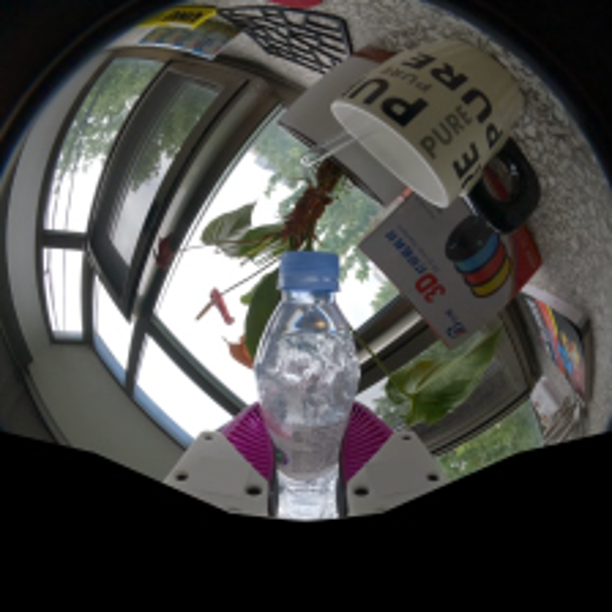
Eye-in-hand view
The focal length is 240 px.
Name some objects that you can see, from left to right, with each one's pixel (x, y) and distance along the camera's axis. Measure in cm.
1. green potted plant: [441, 378], 30.0 cm
2. 3D printer filament box: [457, 269], 25.0 cm

